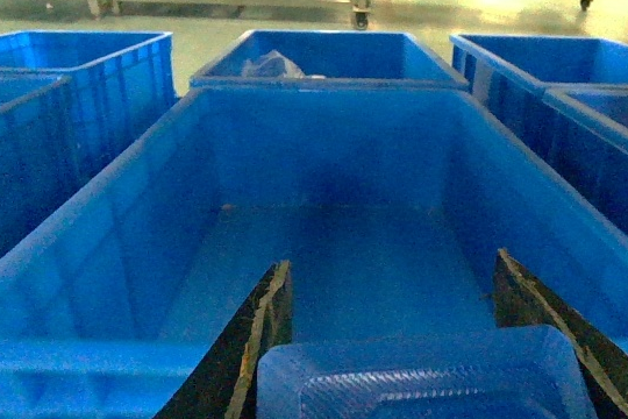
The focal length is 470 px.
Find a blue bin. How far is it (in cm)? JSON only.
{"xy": [515, 382], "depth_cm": 6.8}
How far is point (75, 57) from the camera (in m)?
0.970
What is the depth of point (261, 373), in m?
0.065
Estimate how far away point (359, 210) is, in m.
0.597
